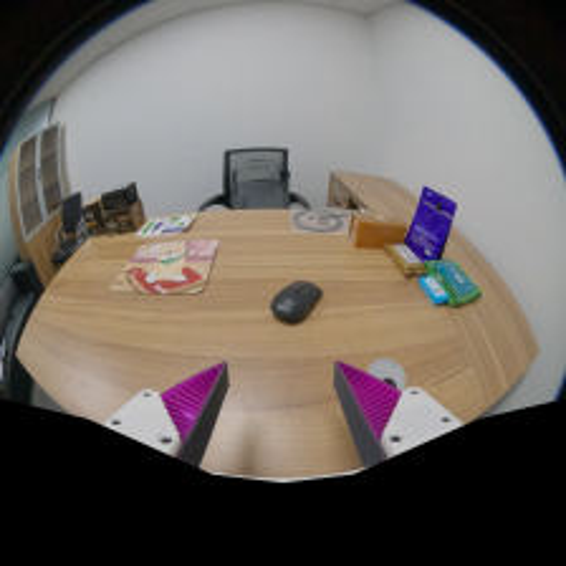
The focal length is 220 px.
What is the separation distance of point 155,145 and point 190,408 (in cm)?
209.2

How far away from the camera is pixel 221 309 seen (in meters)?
0.386

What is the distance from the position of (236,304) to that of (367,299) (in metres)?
0.253

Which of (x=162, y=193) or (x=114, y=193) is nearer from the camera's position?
(x=114, y=193)

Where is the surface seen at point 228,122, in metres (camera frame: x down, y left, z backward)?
(-1.261, 0.433, -1.371)

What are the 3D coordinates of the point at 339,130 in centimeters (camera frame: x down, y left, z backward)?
(-123.7, -46.0, -144.6)

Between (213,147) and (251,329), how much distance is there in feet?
5.646

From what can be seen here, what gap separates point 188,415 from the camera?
0.286ft

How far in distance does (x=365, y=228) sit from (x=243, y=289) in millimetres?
338

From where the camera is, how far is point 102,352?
28.1 centimetres

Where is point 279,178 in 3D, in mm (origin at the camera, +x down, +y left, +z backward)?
(-613, 25, -1209)

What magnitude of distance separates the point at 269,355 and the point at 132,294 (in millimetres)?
330

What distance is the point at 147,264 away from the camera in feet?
1.594

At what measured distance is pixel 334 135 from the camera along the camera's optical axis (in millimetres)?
1475

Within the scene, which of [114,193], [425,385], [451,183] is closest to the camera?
[425,385]

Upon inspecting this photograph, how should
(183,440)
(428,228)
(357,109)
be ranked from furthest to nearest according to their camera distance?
(357,109) → (428,228) → (183,440)

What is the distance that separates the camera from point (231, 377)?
286 mm

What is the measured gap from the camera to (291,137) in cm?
149.6

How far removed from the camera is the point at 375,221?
1.719 ft

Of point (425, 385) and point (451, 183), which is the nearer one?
point (425, 385)

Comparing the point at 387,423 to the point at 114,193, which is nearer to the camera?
the point at 387,423

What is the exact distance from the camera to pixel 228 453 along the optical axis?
0.200 metres

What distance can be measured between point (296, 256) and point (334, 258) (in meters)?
0.091
